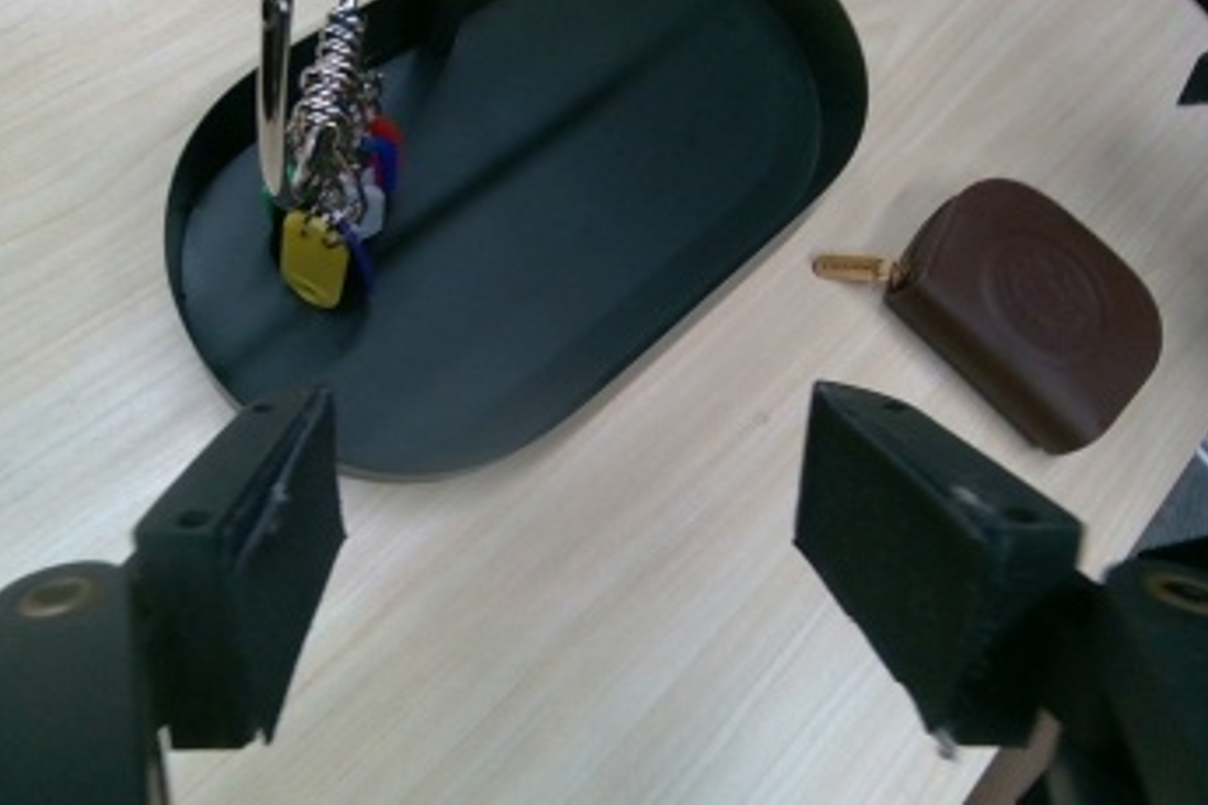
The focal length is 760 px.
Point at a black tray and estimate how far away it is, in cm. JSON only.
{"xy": [635, 117], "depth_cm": 31.1}
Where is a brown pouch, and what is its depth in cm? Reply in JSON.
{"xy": [1013, 292], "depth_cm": 30.6}
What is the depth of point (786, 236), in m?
0.318
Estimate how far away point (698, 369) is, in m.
0.293
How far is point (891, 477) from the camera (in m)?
0.081
